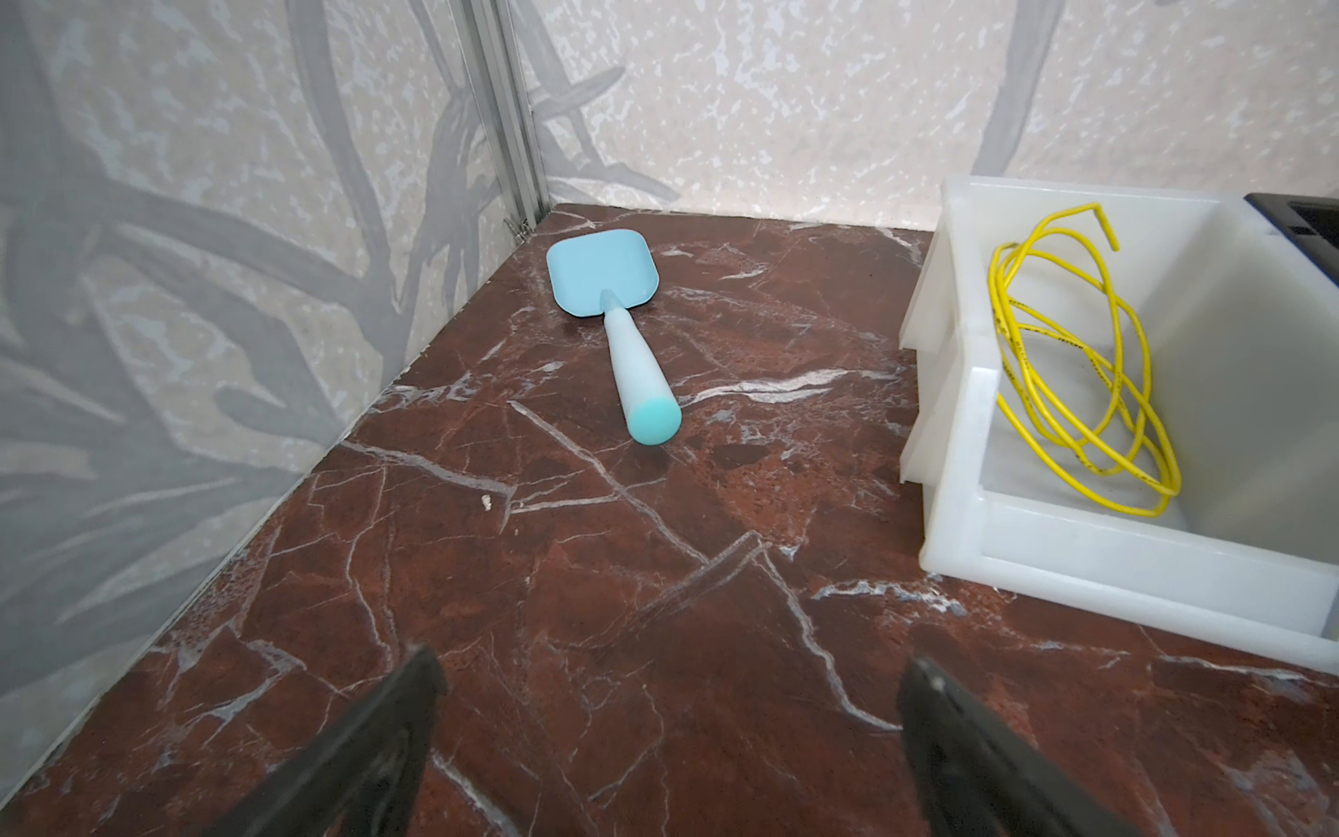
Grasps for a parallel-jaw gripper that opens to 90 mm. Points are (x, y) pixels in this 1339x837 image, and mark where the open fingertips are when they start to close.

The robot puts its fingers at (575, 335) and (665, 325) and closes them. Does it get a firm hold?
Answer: Yes

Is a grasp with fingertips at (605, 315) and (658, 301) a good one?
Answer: No

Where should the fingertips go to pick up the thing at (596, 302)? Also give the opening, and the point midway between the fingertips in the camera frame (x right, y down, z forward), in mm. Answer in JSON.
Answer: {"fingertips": [[589, 339], [648, 326]], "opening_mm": 37, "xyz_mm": [-30, -49, 291]}

